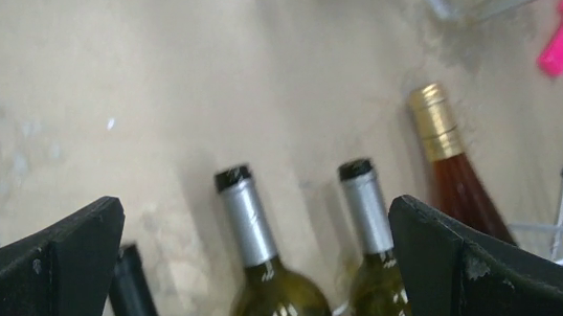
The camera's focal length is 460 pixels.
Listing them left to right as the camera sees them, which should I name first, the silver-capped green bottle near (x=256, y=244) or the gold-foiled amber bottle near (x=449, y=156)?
the silver-capped green bottle
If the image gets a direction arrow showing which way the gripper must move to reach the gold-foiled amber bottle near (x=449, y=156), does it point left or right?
right
